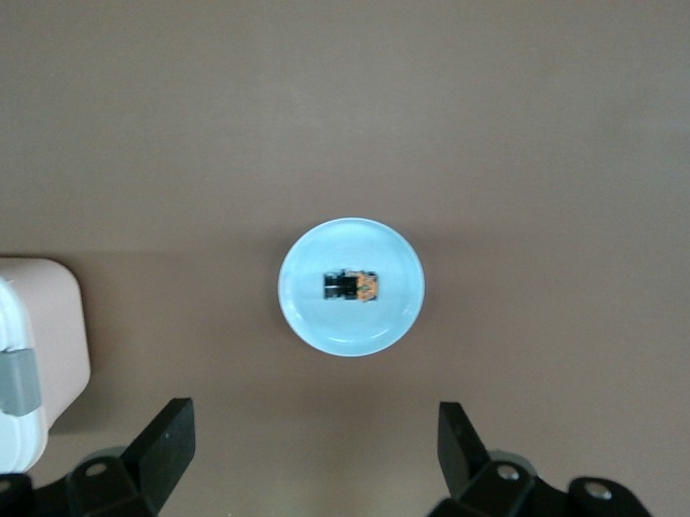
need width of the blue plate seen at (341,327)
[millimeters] 186 mm
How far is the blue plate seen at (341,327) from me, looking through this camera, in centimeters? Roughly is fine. 56 cm
